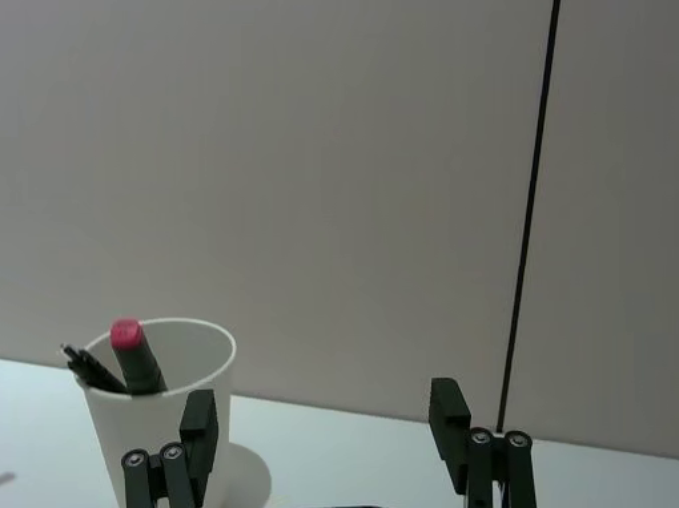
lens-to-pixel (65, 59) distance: 37.9 cm
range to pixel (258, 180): 39.0 cm
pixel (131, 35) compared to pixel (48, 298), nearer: Pixel (131, 35)
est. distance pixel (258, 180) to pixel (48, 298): 24.7 cm
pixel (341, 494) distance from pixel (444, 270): 17.3 cm
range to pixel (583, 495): 36.0 cm
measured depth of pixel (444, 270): 39.2 cm
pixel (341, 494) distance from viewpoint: 36.3 cm
